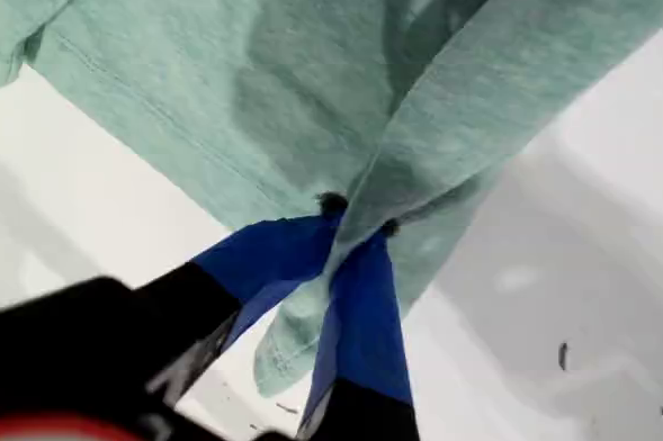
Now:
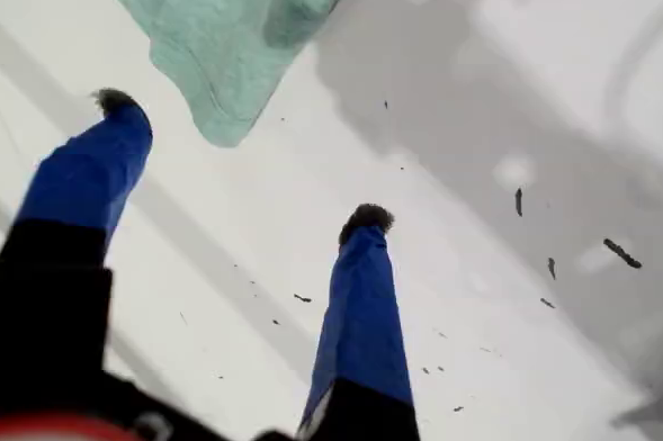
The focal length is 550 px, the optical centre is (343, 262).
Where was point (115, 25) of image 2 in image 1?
[40, 126]
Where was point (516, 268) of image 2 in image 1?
[549, 422]
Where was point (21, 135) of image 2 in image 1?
out of view
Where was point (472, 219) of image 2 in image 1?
[498, 371]
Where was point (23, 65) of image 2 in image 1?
out of view
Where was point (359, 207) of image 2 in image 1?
hidden
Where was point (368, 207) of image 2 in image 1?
hidden
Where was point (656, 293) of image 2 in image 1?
out of view
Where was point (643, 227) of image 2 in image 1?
out of view
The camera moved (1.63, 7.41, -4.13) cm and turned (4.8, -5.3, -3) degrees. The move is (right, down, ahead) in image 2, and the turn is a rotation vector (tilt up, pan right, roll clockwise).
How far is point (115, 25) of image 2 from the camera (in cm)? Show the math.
Match in image 1: (40, 126)
Lens distortion: small
Corrected for the turn = (40, 126) rotated by (-4.8, 5.3, 3) degrees = (114, 165)
Disparity in y = 165 − 25 = 140 px
Pixels from centre = 165 − 262 = -97 px
Depth = (focal length × move down − pixels from centre × move ahead) / disparity = (550 × 7.41 − (-97) × (-4.13)) / 140 = (4075.5 − 400.61) / 140 = 3674.89 / 140 = 26.2 cm
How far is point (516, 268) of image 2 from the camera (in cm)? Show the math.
Match in image 1: (549, 422)
Lens distortion: small
Corrected for the turn = (549, 422) rotated by (-4.8, 5.3, 3) degrees = (606, 494)
Disparity in y = 494 − 268 = 226 px
Pixels from centre = 494 − 262 = 232 px
Depth = (focal length × move down − pixels from centre × move ahead) / disparity = (550 × 7.41 − 232 × (-4.13)) / 226 = (4075.5 − (-958.16)) / 226 = 5033.66 / 226 = 22.3 cm
